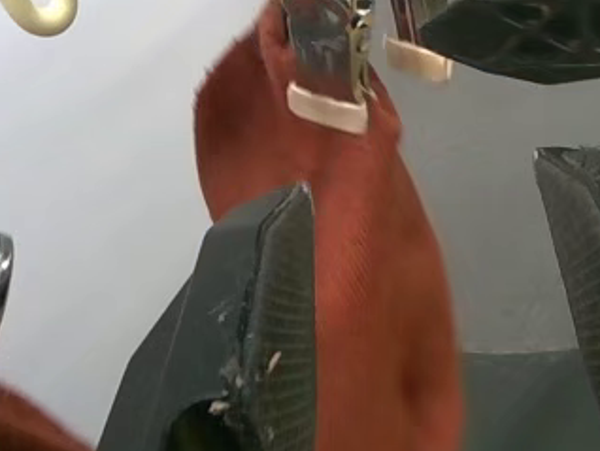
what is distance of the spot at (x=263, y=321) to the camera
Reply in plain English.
That's 2.9 inches.
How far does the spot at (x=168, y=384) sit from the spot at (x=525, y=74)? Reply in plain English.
Roughly 4.0 inches.
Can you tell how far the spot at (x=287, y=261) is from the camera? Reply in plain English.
Depth: 3.4 inches.
